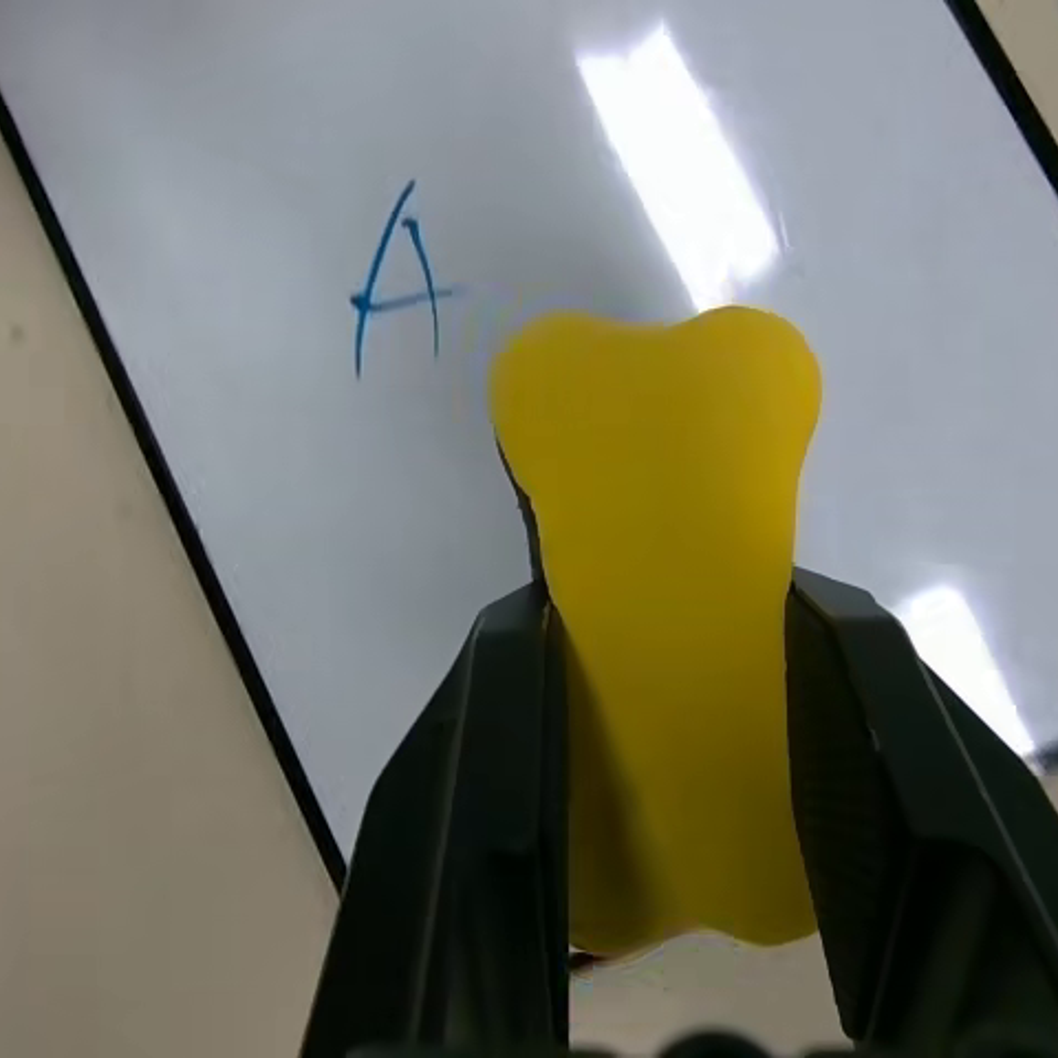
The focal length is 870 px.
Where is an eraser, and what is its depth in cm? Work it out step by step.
Pixel: (655, 419)
Endpoints: (653, 325), (677, 933)
Span in the image = √((677 − 653)² + (933 − 325)²) = 608 px
True span ≈ 6.3 cm
Depth = focal length × true span / span in the image = 870 × 6.3 / 608 = 9.0 cm
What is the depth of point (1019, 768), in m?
0.067
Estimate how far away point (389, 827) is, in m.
0.064
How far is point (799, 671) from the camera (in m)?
0.084
